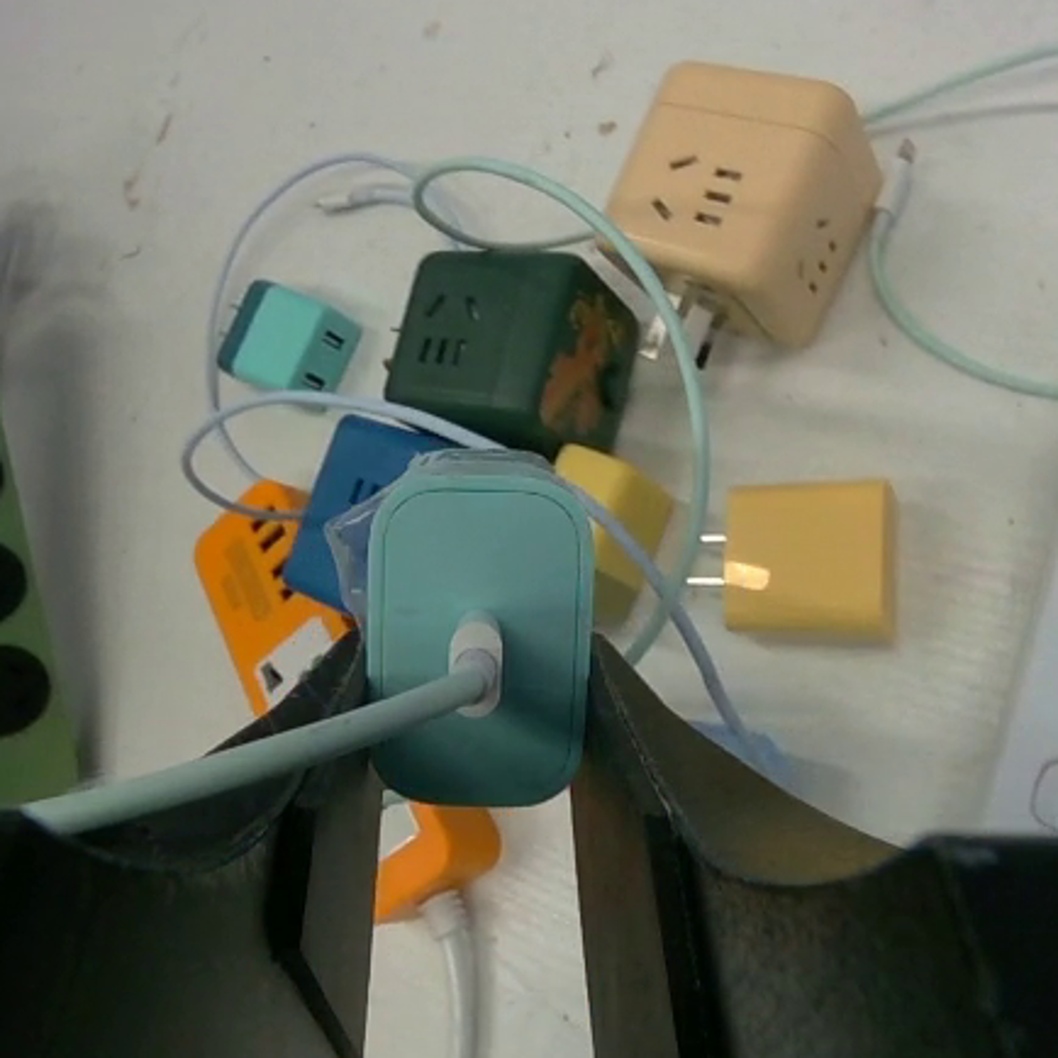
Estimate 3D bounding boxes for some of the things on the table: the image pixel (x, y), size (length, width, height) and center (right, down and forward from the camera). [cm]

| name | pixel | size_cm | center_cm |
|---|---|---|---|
| beige cube power adapter | [749, 193] | [6.0, 5.6, 5.9] | [6.3, -8.8, 28.2] |

